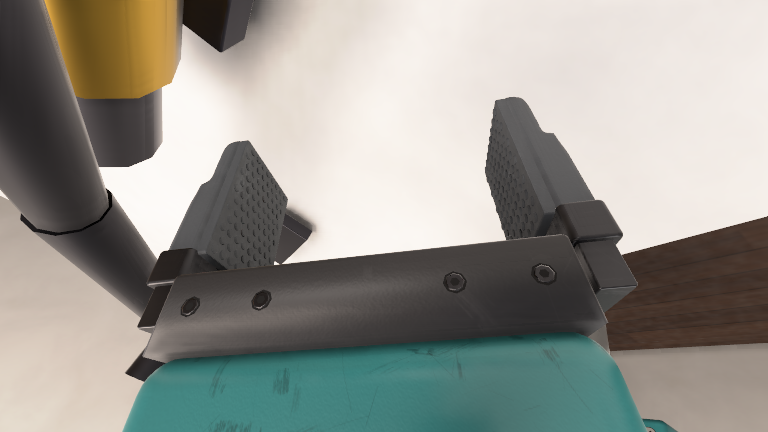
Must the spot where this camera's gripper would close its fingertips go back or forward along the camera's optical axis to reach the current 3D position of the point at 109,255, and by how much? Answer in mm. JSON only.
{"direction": "forward", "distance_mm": 46}

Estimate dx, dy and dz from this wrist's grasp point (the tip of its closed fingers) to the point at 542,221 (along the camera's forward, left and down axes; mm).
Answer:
(-49, -46, 27)

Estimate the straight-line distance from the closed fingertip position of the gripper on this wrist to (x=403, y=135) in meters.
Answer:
0.15

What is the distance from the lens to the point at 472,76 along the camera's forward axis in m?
0.22

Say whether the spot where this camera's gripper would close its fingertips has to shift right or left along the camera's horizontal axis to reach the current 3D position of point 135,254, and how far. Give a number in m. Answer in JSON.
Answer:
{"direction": "left", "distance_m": 0.157}

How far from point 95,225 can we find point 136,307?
119mm

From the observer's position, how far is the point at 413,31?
0.21 metres

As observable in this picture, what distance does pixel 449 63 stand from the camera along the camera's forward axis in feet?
0.71

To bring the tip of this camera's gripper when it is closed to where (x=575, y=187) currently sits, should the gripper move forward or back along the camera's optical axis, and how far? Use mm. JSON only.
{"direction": "back", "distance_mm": 50}

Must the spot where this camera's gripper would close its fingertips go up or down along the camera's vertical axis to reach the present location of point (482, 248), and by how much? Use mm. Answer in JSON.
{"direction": "down", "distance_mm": 33}

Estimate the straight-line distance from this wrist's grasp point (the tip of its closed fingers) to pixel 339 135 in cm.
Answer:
18.3

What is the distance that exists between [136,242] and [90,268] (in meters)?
0.03

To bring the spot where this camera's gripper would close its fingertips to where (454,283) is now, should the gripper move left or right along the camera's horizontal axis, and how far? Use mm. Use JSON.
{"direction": "right", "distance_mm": 18}

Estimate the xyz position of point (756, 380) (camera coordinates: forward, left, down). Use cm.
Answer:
(131.4, -163.5, 72.2)

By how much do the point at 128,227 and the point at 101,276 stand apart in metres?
0.04

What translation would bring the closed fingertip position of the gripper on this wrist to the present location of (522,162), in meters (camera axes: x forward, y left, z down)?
(-0.040, -0.045, 0.010)

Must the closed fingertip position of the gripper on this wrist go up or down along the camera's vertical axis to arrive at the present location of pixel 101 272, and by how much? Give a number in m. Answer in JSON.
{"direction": "down", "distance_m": 0.060}

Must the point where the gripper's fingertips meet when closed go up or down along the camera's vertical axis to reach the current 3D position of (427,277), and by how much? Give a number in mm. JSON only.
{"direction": "down", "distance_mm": 39}

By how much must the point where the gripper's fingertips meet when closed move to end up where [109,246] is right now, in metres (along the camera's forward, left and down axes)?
(0.042, 0.153, 0.043)

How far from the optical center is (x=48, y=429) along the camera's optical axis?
1.38 metres
